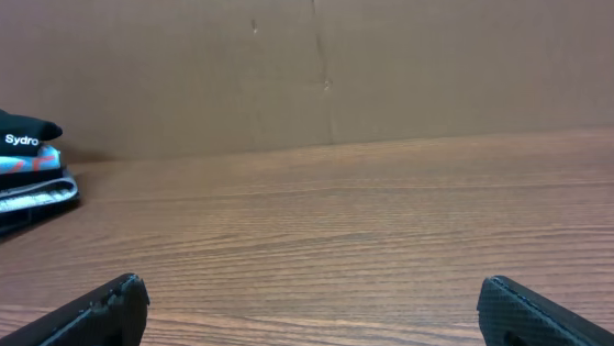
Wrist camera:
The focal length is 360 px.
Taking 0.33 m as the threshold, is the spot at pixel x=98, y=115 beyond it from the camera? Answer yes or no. yes
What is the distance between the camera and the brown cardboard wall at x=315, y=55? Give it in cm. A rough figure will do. 57 cm
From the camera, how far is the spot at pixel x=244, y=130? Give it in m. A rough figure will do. 0.66 m
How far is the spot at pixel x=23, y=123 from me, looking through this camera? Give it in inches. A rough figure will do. 21 in
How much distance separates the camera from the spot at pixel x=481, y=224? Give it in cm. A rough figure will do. 39 cm
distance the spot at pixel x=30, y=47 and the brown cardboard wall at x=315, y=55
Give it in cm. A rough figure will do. 53 cm
